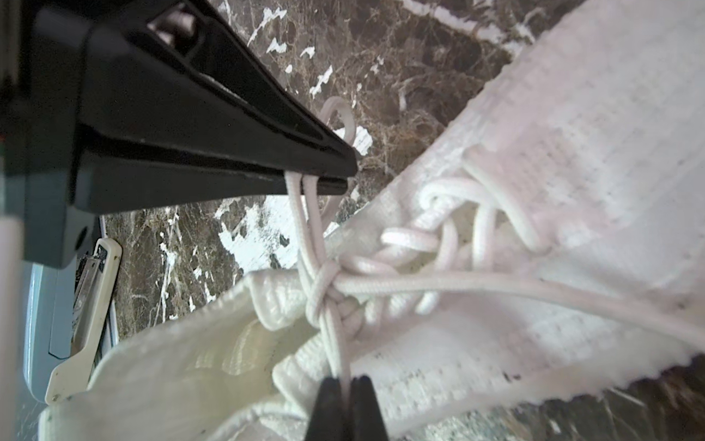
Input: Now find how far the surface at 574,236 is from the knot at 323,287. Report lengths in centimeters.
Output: Estimated: 7.0cm.
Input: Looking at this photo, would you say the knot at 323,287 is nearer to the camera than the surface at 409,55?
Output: Yes
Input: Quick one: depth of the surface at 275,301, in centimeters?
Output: Maybe 12.1cm.
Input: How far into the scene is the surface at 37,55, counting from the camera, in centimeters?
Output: 7.2cm.
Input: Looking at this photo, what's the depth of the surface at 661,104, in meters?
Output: It's about 0.095m away.
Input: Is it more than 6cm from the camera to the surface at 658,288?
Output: Yes
